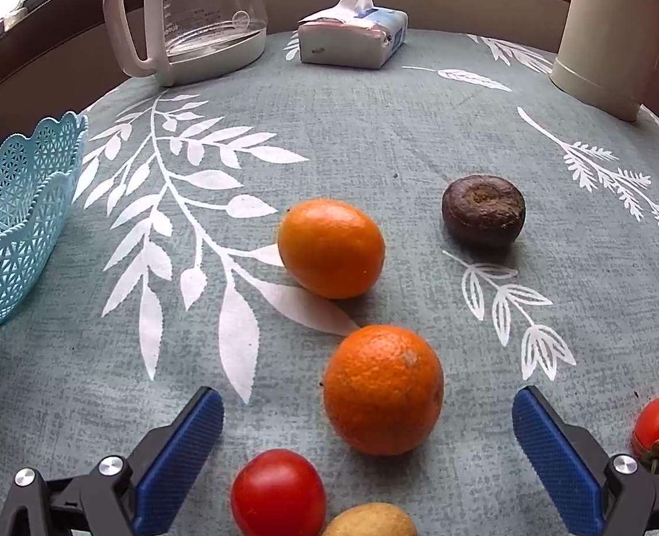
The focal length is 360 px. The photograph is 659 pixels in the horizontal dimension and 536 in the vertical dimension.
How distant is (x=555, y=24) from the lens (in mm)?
441

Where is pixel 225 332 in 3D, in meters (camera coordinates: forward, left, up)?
(0.140, 0.043, -0.026)

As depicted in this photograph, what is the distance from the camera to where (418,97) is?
265 mm

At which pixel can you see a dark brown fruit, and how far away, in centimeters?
[483, 209], 15.0 centimeters

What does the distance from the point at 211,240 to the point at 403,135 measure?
0.143 m

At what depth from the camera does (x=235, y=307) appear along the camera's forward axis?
0.484 feet

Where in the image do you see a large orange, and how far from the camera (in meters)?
(383, 389), 0.087 meters

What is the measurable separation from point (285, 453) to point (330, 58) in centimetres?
36.3

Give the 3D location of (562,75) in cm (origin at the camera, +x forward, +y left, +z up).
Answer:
(31.5, -27.0, 24.0)

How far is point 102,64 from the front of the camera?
20.13 inches

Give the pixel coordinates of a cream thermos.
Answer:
(615, 21)

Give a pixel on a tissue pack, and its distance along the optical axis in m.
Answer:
(354, 35), 0.303 m

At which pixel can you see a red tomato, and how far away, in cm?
(279, 499), 7.7 cm

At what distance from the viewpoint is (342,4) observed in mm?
358

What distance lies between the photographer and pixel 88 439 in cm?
10.7

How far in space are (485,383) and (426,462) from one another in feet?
0.124

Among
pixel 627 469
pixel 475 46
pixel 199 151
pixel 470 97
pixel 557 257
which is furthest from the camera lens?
pixel 475 46

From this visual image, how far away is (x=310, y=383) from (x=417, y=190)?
121mm

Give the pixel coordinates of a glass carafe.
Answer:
(195,3)

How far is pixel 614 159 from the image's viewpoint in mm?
215

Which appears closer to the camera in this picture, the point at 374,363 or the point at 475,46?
the point at 374,363

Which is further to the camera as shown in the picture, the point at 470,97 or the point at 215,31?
the point at 215,31

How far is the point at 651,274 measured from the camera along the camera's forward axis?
5.59 inches
